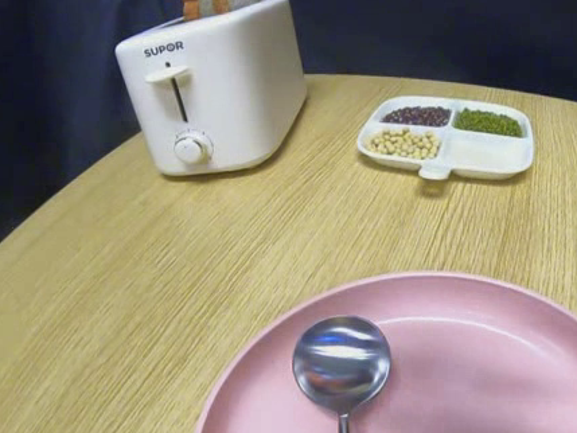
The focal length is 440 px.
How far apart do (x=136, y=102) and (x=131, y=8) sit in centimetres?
60.1

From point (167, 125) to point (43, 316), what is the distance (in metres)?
0.215

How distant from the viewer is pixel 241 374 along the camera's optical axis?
0.641 ft

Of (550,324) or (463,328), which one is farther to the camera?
(463,328)

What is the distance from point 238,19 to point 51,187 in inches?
30.15

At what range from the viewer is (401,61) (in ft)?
2.299

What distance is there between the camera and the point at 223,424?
0.588 feet

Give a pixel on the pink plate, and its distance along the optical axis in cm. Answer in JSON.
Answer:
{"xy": [525, 404], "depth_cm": 17.1}

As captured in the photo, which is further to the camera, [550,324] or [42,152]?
[42,152]

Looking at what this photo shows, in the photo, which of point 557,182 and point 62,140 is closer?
point 557,182

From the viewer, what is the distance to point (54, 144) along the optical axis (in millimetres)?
882

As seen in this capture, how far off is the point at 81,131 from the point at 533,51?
88.1 centimetres

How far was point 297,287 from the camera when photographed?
28.3cm

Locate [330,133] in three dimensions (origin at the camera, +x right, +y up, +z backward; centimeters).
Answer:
(4.3, 10.5, -47.5)

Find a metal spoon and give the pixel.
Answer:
(340, 363)

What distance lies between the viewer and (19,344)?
0.941 feet

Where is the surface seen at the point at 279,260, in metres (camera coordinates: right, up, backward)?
(-0.007, -0.035, -0.310)

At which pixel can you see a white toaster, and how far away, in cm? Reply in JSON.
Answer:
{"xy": [213, 88], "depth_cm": 36.0}

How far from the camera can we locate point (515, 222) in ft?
0.986

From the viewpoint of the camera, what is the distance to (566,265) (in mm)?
254
